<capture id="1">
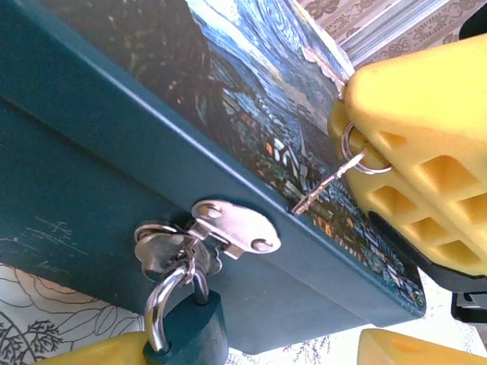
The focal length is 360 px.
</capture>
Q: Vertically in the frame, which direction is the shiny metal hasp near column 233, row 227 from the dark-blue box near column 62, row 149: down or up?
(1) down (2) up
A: 1
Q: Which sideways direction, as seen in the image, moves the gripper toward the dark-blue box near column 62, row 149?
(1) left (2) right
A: 1
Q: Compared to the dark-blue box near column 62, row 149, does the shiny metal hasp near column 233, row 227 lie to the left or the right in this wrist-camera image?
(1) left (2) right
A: 2
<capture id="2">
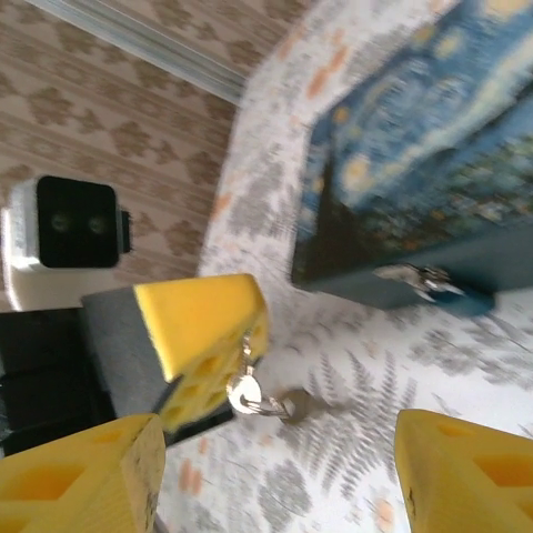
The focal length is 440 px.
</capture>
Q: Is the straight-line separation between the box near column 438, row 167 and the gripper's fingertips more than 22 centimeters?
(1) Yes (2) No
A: 2
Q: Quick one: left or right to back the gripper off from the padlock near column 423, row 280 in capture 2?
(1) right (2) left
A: 2
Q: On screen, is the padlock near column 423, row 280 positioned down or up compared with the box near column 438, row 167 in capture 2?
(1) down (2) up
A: 1
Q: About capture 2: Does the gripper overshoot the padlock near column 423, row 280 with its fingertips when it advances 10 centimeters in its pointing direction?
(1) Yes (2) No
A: 2
